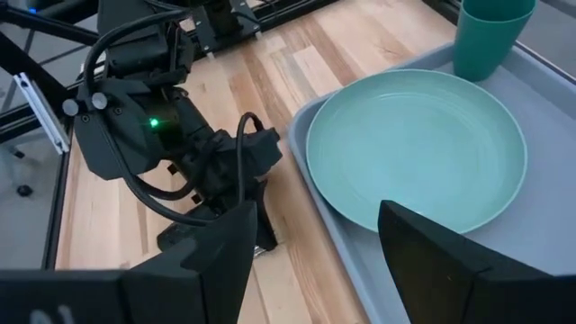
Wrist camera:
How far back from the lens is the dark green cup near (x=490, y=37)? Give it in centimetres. The depth is 36.1 cm.
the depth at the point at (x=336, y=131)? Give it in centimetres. The camera is 43.2 cm from the point at (x=336, y=131).
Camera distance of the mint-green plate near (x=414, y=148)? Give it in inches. Depth: 15.4 in.
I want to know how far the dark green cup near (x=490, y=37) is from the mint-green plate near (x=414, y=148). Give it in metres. Estimated: 0.165 m.
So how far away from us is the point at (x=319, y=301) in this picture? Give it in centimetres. Depth: 32.1 cm.
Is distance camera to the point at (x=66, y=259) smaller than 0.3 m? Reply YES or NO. NO
